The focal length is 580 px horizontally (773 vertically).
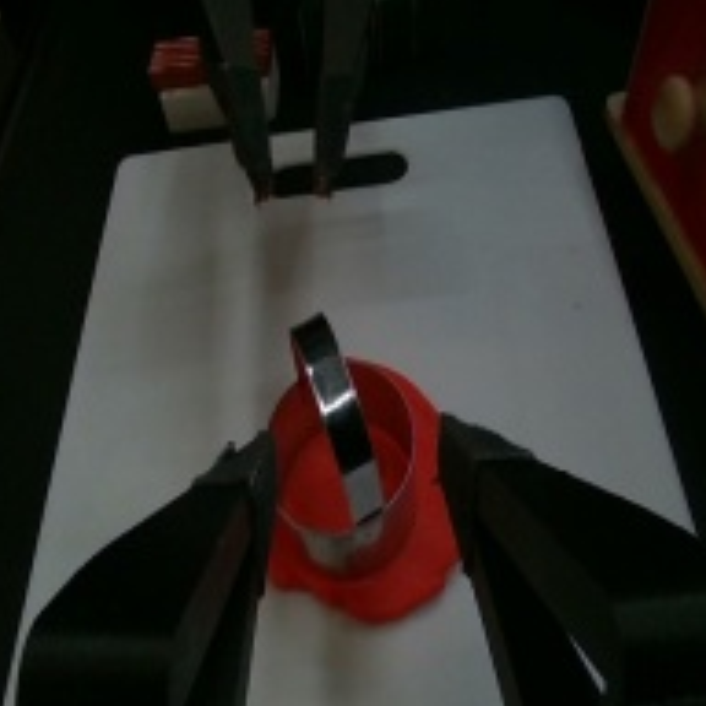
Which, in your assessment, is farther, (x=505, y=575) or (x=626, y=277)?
(x=626, y=277)

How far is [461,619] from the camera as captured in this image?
214mm

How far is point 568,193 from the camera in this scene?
314 mm

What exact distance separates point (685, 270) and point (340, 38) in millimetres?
186

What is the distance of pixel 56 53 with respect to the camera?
0.423m

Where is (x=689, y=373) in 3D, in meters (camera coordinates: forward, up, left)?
(0.258, -0.007, -0.148)

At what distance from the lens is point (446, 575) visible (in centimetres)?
21.8

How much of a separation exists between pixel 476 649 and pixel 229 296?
0.176m

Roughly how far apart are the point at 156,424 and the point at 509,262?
183 millimetres

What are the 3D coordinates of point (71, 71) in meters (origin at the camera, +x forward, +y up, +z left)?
(0.410, 0.152, 0.203)

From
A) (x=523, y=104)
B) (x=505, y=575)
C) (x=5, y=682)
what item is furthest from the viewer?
(x=523, y=104)

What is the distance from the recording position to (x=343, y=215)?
32.0cm

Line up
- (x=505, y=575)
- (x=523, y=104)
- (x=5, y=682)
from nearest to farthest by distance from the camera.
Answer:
(x=505, y=575)
(x=5, y=682)
(x=523, y=104)

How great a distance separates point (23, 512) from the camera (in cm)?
24.9

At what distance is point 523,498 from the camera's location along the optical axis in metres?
0.100

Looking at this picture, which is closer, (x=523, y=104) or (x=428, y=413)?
(x=428, y=413)

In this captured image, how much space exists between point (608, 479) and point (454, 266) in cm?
10.7

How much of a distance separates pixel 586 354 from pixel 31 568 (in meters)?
0.255

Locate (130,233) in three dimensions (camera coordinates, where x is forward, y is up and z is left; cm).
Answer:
(32.8, 5.2, 12.8)

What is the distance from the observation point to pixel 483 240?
303 millimetres

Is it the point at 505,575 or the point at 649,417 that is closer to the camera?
the point at 505,575

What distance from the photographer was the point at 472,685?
203 millimetres

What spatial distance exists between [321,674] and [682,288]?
213 millimetres
